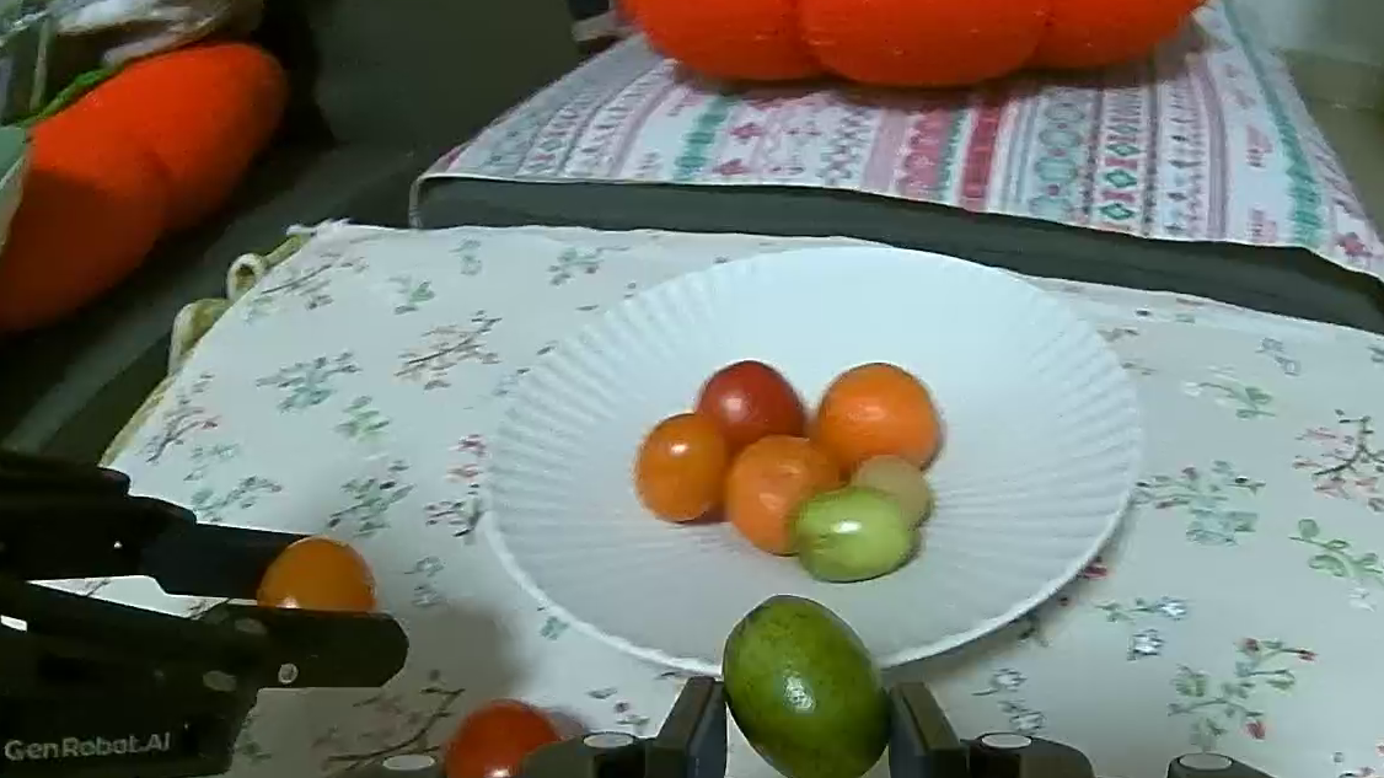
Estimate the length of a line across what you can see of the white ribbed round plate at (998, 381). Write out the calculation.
Actual size ~ 20.4 cm
Opposite edges: (486, 462), (1140, 462)
Size in pixels = 1140 - 486 = 654 px
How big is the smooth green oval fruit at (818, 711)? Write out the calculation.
Actual size ~ 3.1 cm
Opposite edges: (751, 611), (861, 776)
Size in pixels = sqrt((861 - 751)**2 + (776 - 611)**2) = 198 px
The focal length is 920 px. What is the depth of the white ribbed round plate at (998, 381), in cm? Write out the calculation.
Distance from the camera = focal length * actual size / size in pixels = 920 * 20.4 / 654 = 28.7 cm
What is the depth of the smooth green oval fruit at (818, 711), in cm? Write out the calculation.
Distance from the camera = focal length * actual size / size in pixels = 920 * 3.1 / 198 = 14.4 cm
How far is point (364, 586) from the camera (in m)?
0.21
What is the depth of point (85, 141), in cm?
38.1
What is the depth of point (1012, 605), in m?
0.22
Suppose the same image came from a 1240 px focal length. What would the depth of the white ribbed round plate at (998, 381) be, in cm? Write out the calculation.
Distance from the camera = focal length * actual size / size in pixels = 1240 * 20.4 / 654 = 38.7 cm
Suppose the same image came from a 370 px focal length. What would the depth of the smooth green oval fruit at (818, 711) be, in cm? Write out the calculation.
Distance from the camera = focal length * actual size / size in pixels = 370 * 3.1 / 198 = 5.8 cm
